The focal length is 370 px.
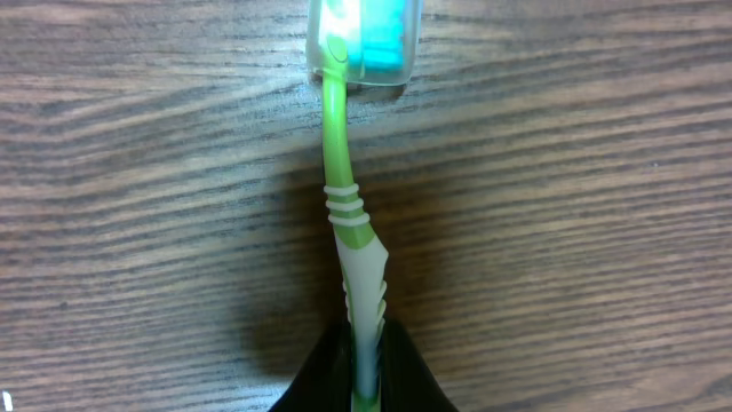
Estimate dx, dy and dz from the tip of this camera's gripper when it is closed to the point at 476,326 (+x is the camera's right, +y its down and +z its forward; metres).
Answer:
(0.031, -0.001, 0.007)

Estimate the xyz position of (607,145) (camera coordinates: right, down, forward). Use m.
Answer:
(0.065, -0.015, 0.097)

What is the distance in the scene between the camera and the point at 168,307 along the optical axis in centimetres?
9.6

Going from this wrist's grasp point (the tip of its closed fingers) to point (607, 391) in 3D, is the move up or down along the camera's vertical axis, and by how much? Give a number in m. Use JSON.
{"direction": "down", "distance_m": 0.020}

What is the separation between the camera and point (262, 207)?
0.308 feet

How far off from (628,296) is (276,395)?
102mm

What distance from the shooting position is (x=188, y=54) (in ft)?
0.29

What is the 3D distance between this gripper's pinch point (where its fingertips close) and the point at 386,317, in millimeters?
9

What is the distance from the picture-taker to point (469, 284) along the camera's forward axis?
0.10 meters

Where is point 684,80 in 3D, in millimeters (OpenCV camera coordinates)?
(84, -32, 96)

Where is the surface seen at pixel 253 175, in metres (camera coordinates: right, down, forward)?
(-0.027, -0.007, 0.093)

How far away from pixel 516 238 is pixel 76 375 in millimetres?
122

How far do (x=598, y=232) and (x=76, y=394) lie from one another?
0.15 m

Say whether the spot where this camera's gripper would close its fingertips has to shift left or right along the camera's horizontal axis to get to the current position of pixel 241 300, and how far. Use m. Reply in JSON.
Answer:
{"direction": "left", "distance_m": 0.031}

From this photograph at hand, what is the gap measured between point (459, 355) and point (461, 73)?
0.246ft

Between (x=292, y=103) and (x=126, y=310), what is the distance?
0.07 metres

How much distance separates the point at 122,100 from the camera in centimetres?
8.9

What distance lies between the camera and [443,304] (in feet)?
0.33

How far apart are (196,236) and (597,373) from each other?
0.386 ft

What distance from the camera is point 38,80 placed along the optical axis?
8.7 cm

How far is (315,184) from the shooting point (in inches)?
3.70

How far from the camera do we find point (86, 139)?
8.9 cm
